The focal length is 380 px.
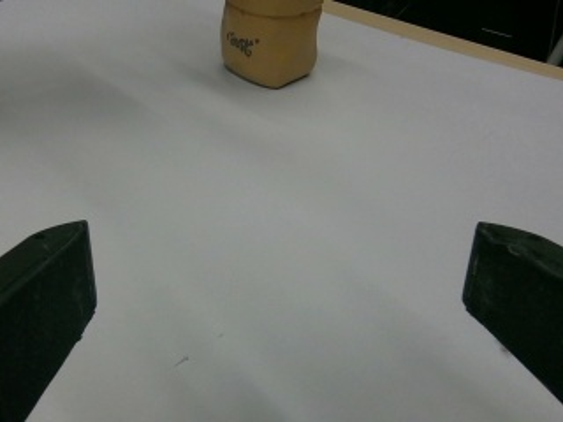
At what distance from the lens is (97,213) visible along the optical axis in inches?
8.22

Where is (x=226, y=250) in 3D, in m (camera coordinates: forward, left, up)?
(0.196, 0.029, -0.020)

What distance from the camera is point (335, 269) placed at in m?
0.19

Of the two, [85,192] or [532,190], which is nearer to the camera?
[85,192]

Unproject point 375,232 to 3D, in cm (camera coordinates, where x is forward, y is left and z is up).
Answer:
(21.2, -5.0, -1.2)

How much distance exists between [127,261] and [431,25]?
2.02 meters

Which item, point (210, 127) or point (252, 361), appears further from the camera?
point (210, 127)

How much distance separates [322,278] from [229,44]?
0.23m

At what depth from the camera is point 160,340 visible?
0.525ft

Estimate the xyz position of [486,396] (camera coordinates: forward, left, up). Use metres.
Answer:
(0.155, -0.079, -0.072)

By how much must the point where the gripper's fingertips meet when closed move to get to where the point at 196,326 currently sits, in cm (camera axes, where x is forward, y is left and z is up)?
(5.3, 3.6, -4.5)

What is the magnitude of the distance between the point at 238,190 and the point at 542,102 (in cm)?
26.0

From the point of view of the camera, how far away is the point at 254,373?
0.504ft

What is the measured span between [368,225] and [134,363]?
13.6 cm

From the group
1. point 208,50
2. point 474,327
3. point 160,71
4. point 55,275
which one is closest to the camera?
point 55,275

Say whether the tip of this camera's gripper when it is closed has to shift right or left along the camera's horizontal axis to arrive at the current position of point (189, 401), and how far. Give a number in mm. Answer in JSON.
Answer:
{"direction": "left", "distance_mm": 34}

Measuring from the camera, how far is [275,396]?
0.486 ft

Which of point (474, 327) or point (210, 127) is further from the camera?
point (210, 127)

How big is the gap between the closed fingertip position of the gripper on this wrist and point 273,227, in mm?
97

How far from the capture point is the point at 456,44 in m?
0.46

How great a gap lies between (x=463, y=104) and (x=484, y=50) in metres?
0.19

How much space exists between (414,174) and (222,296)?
14.6cm

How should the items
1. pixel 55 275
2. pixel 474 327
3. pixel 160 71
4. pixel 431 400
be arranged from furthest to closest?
pixel 160 71
pixel 474 327
pixel 431 400
pixel 55 275

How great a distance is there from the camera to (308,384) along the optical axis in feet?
0.50

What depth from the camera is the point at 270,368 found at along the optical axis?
0.16 meters

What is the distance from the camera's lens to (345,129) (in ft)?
0.93

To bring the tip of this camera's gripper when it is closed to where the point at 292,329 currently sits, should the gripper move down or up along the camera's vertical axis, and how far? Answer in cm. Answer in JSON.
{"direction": "down", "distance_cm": 4.6}
